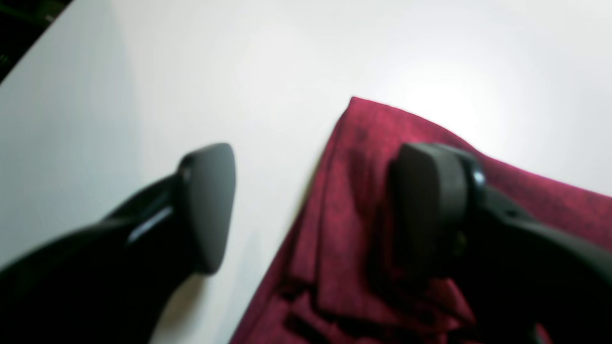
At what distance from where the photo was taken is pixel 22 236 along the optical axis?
0.459 feet

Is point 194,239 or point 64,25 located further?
point 64,25

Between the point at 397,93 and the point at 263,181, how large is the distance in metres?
0.077

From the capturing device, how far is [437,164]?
7.8 centimetres

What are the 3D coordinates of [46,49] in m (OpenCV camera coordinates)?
(-0.140, -0.066, 0.178)

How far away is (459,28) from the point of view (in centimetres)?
16.6

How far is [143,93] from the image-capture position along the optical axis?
16.3cm

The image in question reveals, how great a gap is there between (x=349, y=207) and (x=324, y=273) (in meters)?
0.026

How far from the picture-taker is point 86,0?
18.9 centimetres

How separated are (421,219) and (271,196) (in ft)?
0.232

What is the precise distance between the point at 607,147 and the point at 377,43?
0.118 metres

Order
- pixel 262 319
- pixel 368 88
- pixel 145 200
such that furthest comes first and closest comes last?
pixel 368 88 → pixel 262 319 → pixel 145 200

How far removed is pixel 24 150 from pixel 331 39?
16.0 cm

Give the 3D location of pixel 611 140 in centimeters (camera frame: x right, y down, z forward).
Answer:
(14.0, -1.4, 13.8)

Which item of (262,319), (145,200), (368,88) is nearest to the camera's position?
(145,200)

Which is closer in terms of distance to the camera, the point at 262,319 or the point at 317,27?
the point at 262,319

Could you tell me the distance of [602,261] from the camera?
0.051 meters

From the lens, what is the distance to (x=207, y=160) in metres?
0.091

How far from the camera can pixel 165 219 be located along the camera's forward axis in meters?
0.075

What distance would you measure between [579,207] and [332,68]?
0.412 ft

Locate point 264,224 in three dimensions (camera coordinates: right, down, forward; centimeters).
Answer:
(-1.7, 2.2, 13.5)

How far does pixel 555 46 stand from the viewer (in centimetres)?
15.8
